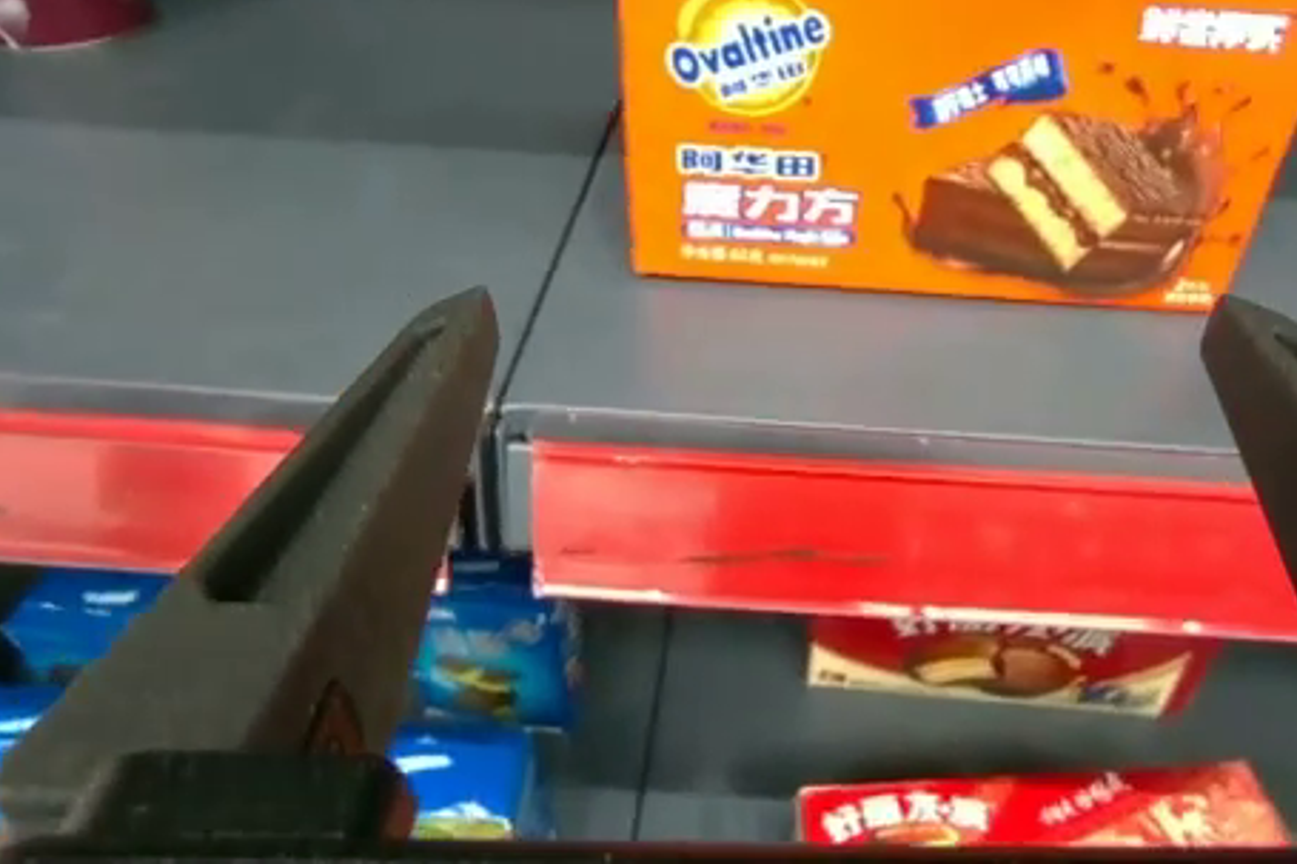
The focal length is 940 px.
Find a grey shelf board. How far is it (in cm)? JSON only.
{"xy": [830, 374], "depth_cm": 25.3}
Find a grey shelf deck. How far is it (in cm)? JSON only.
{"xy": [198, 195], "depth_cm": 30.3}
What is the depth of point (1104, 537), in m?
0.242
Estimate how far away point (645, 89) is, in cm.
23.7
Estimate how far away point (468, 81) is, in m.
0.378
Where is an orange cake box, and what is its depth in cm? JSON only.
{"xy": [962, 95], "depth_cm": 24.1}
